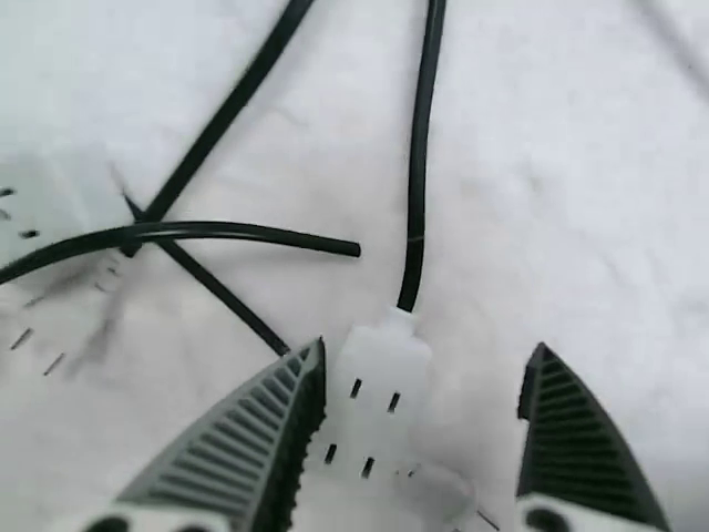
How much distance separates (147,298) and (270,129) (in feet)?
0.24

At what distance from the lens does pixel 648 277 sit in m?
0.16

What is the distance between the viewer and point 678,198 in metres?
0.15

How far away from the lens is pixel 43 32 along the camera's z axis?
145 millimetres

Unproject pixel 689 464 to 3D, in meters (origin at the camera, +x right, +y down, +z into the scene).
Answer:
(0.124, 0.074, 0.185)

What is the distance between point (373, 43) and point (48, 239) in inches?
4.35

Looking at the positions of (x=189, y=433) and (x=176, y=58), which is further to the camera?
(x=176, y=58)

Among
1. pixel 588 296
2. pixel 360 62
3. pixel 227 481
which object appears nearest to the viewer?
pixel 227 481

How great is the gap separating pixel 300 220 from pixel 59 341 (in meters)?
0.10

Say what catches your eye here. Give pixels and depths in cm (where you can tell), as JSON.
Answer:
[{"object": "table", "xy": [576, 166], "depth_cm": 15.2}, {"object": "socket", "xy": [371, 405]}]

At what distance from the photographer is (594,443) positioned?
0.09 meters

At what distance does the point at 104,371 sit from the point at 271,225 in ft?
0.28

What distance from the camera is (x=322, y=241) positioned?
155mm

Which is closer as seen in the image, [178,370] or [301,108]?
[301,108]

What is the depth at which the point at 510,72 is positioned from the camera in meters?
0.14

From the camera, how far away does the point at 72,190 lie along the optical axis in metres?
0.15

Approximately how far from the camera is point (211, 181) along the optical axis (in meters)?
0.16

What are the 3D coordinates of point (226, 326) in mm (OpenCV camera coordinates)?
(-45, 22, 175)
